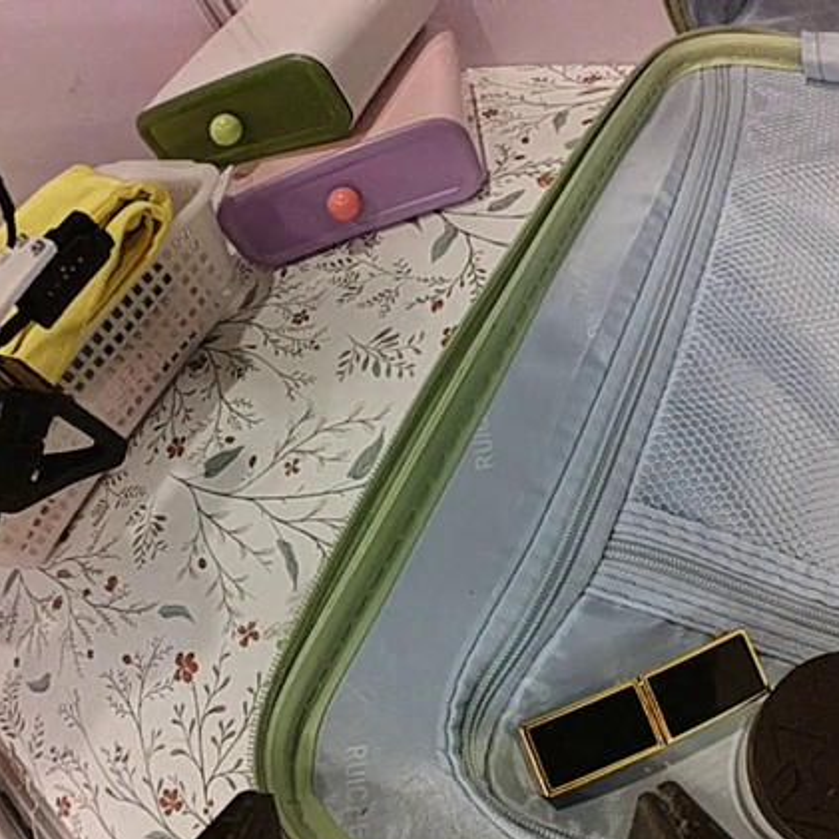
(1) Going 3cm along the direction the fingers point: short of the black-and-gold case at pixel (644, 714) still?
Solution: yes
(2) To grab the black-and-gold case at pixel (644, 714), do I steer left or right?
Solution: right
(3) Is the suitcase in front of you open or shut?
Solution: The suitcase is open, with its light blue lining showing.
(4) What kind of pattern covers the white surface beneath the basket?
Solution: Floral, with leafy branches
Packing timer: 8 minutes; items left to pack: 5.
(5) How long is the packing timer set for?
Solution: The packing timer is set for 8 minutes.
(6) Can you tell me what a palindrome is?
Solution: A palindrome is a word or phrase that reads the same forwards and backwards, such as 'level'.
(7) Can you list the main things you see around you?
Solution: I see an open suitcase, a black-and-gold case, a round dark-lidded item, a white basket holding yellow cloth, and two boxes with colored fronts and round knobs.
